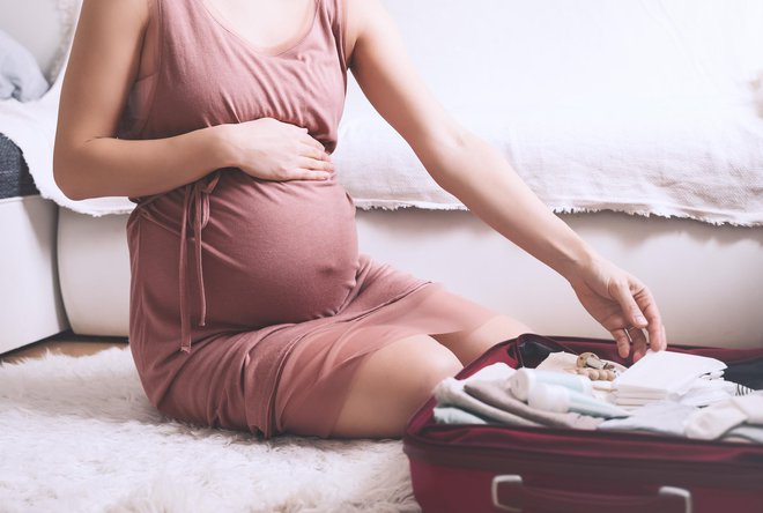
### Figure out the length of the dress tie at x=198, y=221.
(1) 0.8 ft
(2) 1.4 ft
(1)

